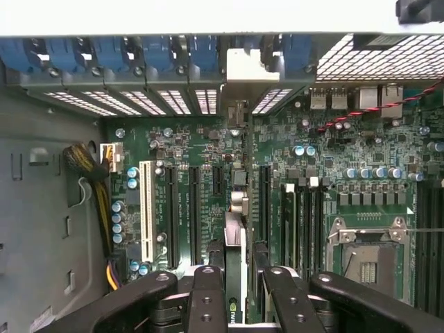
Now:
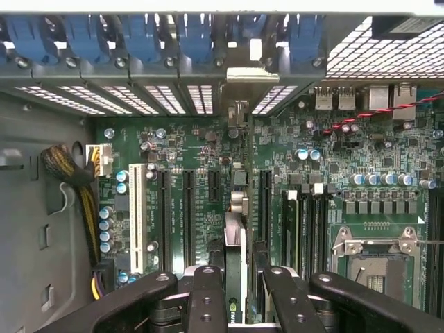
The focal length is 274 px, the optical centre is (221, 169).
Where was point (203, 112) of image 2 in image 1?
[207, 112]
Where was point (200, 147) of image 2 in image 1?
[205, 145]
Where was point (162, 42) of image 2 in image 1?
[174, 53]
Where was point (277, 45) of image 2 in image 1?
[274, 54]
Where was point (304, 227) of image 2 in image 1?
[301, 218]
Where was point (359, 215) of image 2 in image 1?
[352, 206]
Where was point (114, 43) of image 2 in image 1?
[132, 54]
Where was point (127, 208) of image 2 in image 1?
[138, 202]
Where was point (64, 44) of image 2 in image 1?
[90, 55]
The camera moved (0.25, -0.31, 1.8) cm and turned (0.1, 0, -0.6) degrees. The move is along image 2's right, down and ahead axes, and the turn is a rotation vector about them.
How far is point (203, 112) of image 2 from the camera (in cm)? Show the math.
In image 1: (207, 112)
Lens distortion: small
With the camera's turn undone = (207, 112) rotated by (-0.1, 0, 0.6) degrees = (208, 112)
Shift in x = 208 − 203 = 5 px, too small to triangulate
Depth ≈ 20.5 cm
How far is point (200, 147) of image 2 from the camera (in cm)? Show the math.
In image 1: (205, 145)
Lens distortion: small
With the camera's turn undone = (205, 145) rotated by (-0.1, 0, 0.6) degrees = (205, 145)
Shift in x = 205 − 200 = 5 px, too small to triangulate
Depth ≈ 22.5 cm
